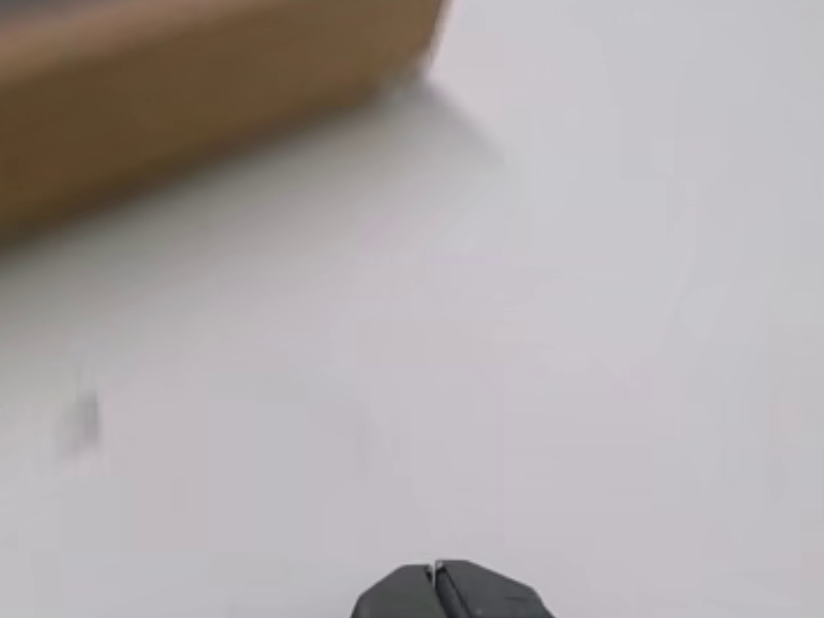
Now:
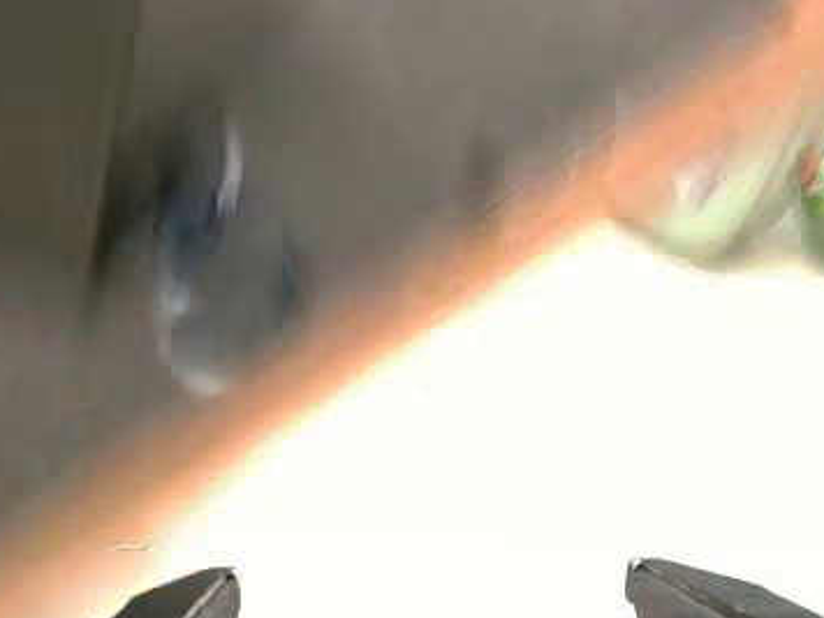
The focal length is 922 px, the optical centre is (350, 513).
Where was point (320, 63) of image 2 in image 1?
out of view
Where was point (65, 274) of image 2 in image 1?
out of view
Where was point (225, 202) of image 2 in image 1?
out of view
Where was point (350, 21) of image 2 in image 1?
out of view
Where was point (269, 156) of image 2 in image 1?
out of view
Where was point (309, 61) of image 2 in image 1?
out of view
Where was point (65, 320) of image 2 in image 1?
out of view
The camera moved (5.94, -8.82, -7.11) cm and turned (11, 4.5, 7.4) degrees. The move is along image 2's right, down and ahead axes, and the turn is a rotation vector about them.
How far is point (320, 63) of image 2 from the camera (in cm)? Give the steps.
Same point in image 1: out of view, so can't triangulate
Depth by eye ≈ 12.4 cm
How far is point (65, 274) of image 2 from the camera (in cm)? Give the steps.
Same point in image 1: out of view, so can't triangulate
Depth by eye ≈ 13.3 cm
